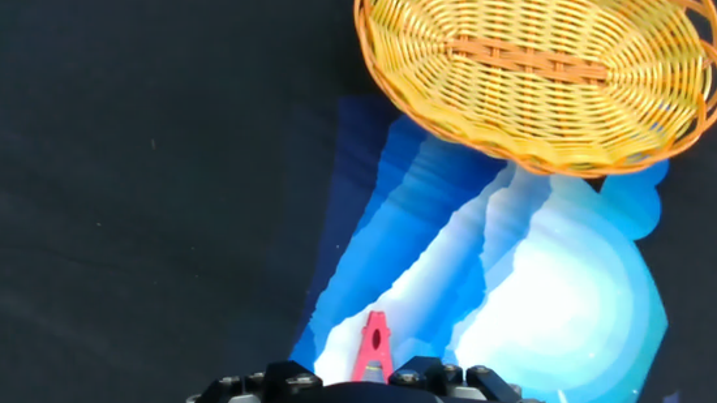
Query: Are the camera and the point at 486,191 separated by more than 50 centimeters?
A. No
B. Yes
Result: A. No
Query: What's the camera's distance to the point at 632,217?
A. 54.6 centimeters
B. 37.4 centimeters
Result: B. 37.4 centimeters
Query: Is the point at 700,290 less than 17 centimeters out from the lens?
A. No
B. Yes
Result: A. No
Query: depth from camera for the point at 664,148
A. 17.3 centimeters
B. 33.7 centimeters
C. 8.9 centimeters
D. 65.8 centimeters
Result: B. 33.7 centimeters
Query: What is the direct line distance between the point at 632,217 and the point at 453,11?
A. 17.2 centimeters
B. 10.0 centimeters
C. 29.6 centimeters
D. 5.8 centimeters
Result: A. 17.2 centimeters
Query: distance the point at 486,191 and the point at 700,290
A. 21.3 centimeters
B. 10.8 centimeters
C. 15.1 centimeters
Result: C. 15.1 centimeters
